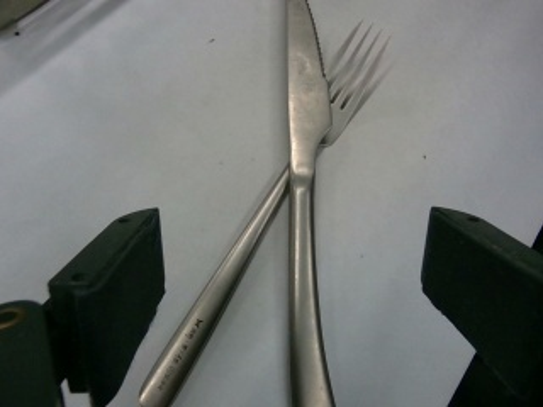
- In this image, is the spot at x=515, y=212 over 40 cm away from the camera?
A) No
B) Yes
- A)
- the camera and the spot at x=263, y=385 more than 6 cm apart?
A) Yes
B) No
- A)
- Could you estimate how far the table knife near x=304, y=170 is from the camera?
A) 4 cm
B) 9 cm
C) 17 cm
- C)
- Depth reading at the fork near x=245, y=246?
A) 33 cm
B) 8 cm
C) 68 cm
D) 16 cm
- D)
